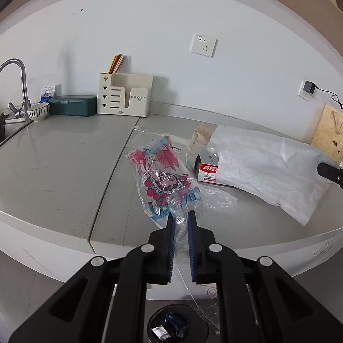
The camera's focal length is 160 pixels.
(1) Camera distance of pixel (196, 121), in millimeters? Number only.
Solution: 672
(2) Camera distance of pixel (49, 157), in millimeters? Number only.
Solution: 320
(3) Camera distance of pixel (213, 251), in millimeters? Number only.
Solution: 71
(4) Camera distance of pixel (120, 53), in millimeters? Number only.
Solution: 515
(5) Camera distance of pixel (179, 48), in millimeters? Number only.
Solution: 515
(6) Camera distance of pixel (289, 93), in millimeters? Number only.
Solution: 591
